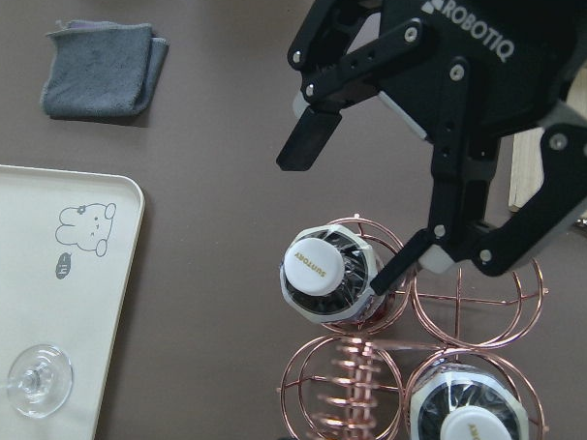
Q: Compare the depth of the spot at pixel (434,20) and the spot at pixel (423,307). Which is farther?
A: spot at pixel (423,307)
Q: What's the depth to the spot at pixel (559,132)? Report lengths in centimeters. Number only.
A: 13.6
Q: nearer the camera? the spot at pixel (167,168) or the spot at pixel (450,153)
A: spot at pixel (450,153)
